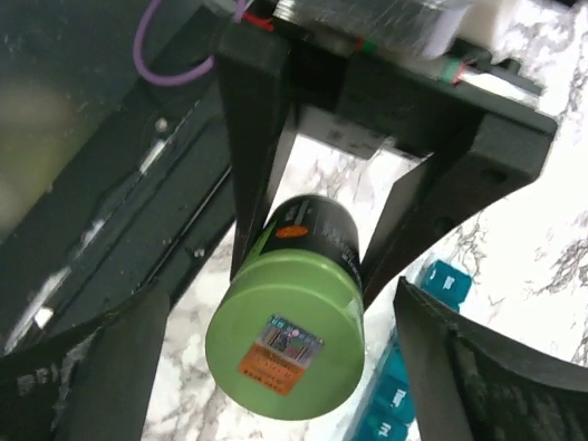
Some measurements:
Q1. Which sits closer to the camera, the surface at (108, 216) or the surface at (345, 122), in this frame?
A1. surface at (345, 122)

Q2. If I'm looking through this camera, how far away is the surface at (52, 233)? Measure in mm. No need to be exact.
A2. 396

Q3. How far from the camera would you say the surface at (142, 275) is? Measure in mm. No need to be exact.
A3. 397

